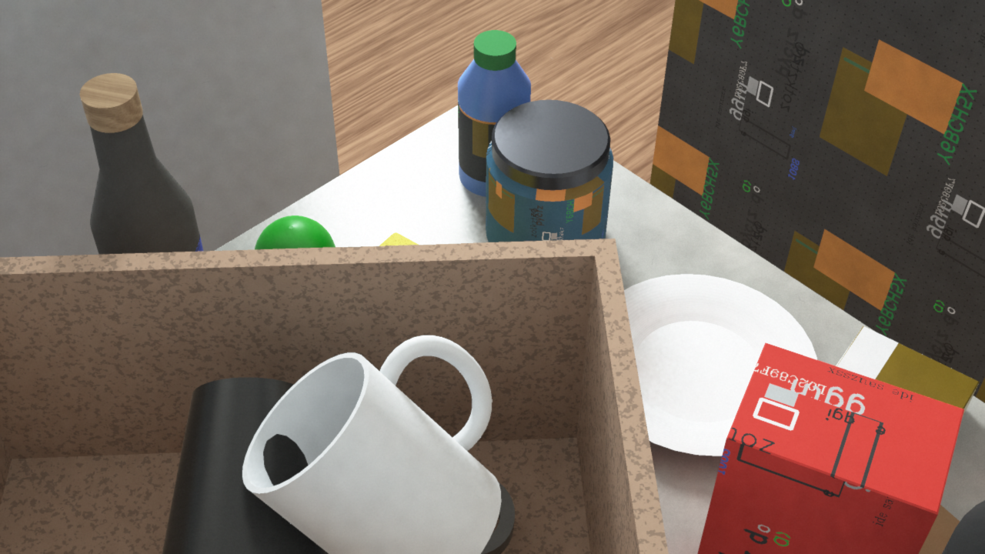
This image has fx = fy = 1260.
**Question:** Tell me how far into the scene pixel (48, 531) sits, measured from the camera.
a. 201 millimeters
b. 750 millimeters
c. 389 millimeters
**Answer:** b

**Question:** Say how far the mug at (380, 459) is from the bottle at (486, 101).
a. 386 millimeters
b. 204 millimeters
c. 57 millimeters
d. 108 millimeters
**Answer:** a

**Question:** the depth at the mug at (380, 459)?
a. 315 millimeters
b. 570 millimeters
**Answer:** b

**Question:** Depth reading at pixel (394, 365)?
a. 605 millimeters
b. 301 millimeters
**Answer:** a

